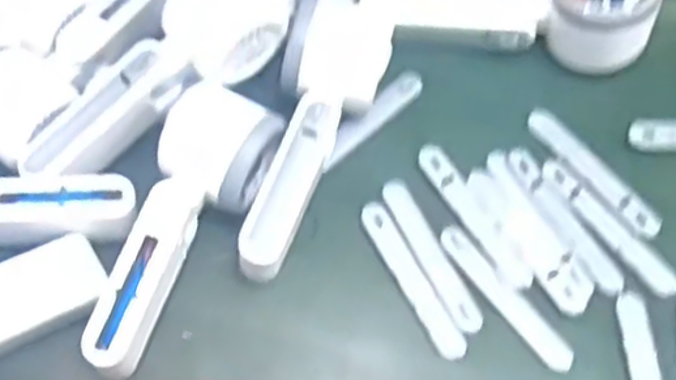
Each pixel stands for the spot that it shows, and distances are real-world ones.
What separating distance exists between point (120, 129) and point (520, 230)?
0.230 metres

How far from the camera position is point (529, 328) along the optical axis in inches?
18.88

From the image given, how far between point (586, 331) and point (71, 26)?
331mm

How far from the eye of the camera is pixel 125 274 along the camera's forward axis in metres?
0.429

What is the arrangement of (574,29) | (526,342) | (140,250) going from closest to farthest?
(140,250), (526,342), (574,29)

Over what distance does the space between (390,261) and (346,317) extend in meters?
0.041

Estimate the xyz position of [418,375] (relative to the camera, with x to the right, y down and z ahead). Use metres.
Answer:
(0.041, 0.098, 0.462)

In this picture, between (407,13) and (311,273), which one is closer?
(311,273)

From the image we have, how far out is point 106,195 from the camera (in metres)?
0.448

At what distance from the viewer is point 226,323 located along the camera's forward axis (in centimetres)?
46.7

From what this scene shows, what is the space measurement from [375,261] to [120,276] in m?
0.142

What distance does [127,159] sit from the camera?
1.560 feet

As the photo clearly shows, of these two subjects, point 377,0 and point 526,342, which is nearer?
point 526,342

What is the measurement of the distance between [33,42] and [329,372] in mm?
260

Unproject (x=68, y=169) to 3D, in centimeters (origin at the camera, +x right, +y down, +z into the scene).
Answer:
(-14.7, -1.2, 45.6)

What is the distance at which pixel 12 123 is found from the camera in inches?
18.19

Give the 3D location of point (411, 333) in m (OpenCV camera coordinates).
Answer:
(0.038, 0.077, 0.470)

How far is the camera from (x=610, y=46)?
53.6cm

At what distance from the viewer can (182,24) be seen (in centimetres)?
47.1

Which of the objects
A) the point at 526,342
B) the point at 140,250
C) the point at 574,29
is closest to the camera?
the point at 140,250

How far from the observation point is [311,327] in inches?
18.46

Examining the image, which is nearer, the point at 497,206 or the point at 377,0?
the point at 497,206

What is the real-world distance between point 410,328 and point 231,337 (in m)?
0.096
